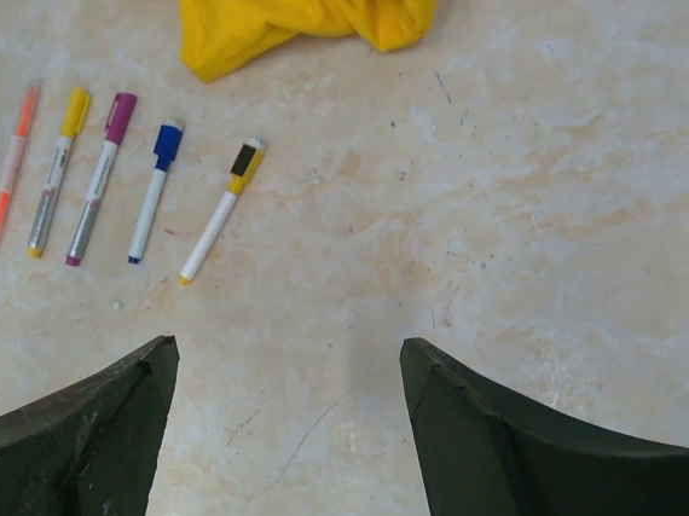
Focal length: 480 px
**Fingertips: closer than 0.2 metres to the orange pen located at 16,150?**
Nope.

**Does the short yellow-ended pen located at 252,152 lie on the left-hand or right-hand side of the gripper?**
left

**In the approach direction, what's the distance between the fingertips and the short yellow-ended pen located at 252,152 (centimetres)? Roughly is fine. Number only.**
20

